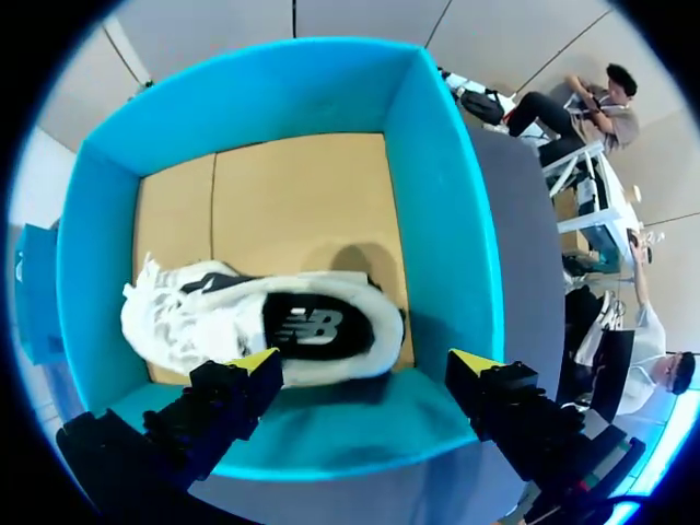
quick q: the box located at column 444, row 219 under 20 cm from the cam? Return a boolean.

True

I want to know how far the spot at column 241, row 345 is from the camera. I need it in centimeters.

Around 12.2 cm.

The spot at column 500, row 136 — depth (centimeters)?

Around 30.0 cm.

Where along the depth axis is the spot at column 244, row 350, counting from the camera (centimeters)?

Around 12.2 cm.

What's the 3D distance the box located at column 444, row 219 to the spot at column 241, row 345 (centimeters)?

Around 15.9 cm.

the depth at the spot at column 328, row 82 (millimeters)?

Around 156 mm.

